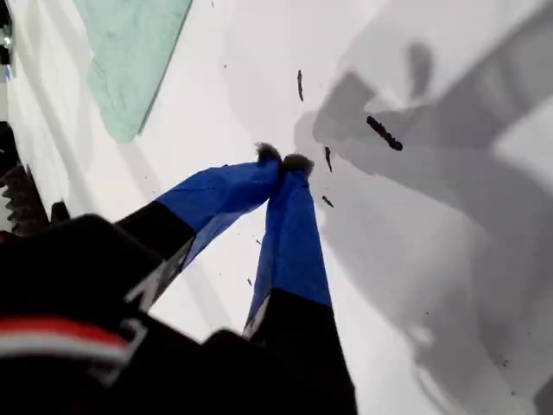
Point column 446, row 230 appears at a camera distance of 172 millimetres.
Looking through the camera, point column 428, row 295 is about 187 millimetres away.
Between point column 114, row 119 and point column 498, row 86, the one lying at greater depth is point column 114, row 119.
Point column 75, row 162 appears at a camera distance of 512 millimetres.
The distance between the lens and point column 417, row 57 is 163 millimetres.
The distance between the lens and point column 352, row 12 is 179 millimetres.
